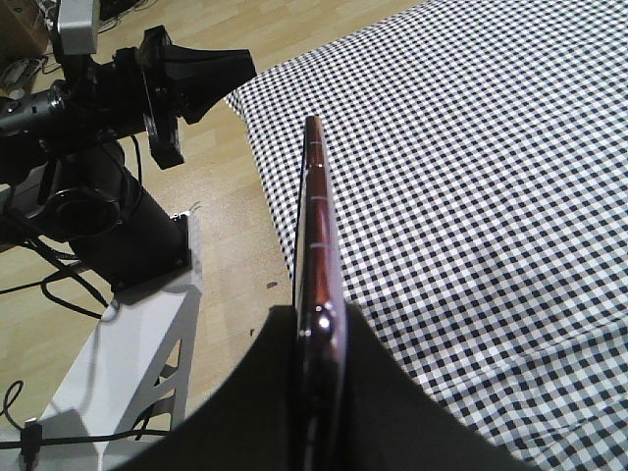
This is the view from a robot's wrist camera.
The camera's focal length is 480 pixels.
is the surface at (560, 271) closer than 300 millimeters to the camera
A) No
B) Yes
A)
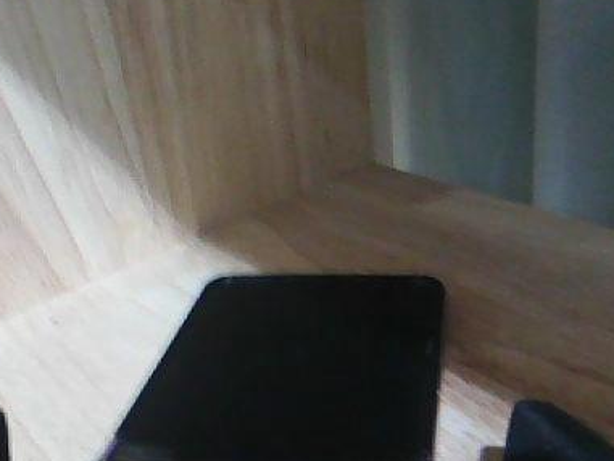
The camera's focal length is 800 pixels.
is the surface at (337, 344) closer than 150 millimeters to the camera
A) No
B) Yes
A)
